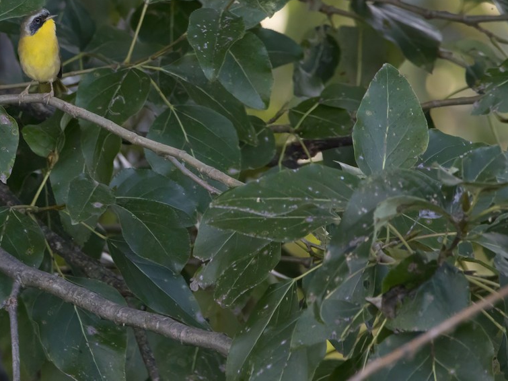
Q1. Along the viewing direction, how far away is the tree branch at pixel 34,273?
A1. 41.6 inches.

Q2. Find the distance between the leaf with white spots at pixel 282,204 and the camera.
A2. 35.6 inches.

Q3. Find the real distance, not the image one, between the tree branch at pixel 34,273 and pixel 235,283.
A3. 7.4 inches.

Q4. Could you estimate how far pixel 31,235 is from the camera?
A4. 44.1 inches.

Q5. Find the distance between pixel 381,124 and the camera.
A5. 38.6 inches.

